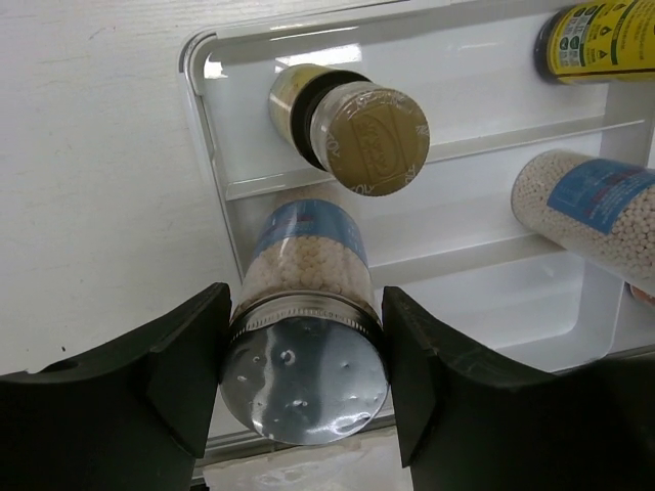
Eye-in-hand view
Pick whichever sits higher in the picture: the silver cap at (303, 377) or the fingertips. In the picture, the fingertips appear higher than the silver cap at (303, 377).
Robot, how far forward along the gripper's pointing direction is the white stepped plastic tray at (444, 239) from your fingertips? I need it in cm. Something like 11.0cm.
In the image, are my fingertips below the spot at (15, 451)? No.
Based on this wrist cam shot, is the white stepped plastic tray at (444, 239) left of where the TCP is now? No.
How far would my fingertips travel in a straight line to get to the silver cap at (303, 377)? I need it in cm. Roughly 3.4cm.
